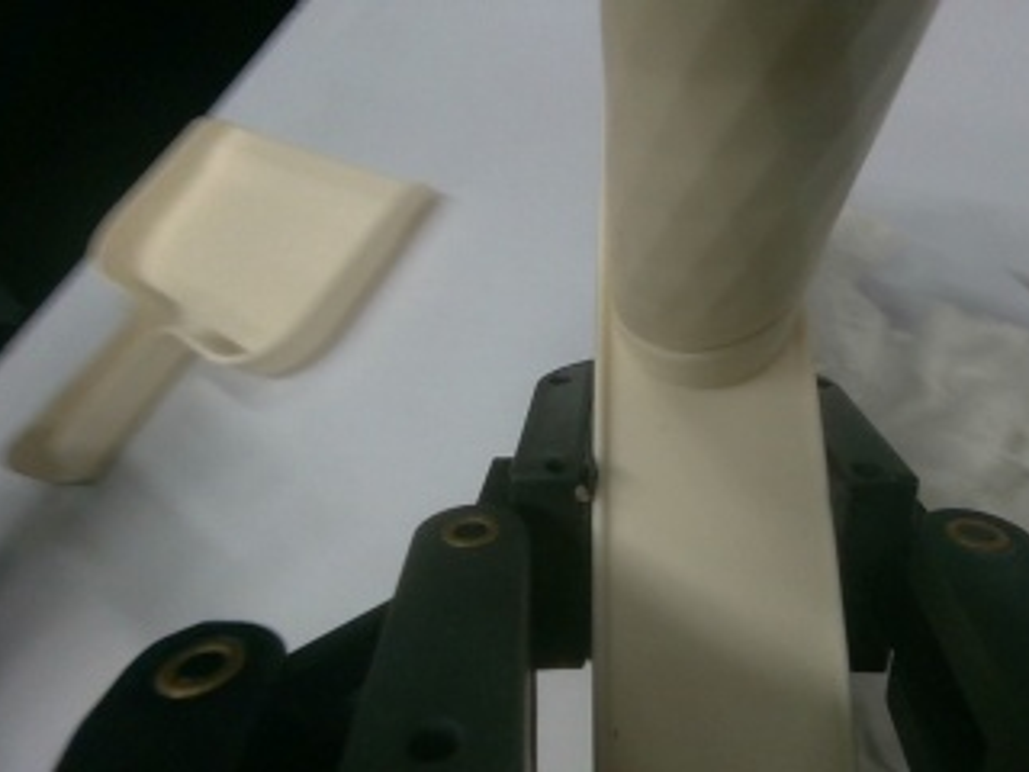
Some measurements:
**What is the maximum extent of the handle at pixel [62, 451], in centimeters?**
Estimated 7.7 centimeters.

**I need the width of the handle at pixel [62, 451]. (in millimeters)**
Something like 32 millimeters.

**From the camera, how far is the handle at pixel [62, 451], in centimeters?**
Close to 28.0 centimeters.

